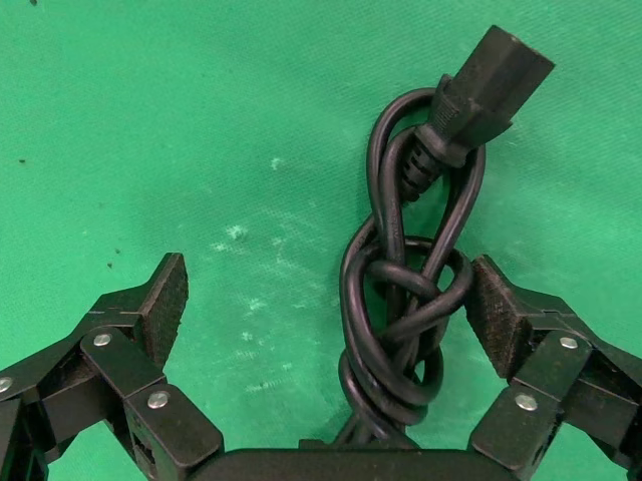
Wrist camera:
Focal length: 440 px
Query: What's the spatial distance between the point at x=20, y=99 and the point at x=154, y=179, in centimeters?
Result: Estimated: 6.2 centimeters.
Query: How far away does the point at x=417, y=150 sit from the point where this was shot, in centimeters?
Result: 15.4 centimeters or so.
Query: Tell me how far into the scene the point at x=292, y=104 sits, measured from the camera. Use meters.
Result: The point at x=292, y=104 sits about 0.170 meters away.
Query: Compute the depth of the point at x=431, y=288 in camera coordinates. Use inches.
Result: It's about 5.8 inches away.
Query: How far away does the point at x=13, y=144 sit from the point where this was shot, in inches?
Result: It's roughly 6.7 inches from the lens.
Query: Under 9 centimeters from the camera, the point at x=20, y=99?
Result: No.
